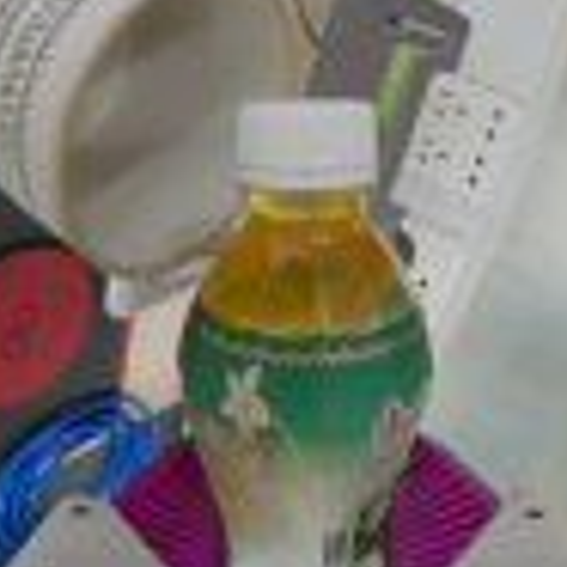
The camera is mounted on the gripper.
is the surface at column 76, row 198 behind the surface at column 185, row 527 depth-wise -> Yes
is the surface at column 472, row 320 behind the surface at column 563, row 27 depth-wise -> Yes
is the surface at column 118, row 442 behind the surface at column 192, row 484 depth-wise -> Yes
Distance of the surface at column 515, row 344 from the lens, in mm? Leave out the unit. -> 428
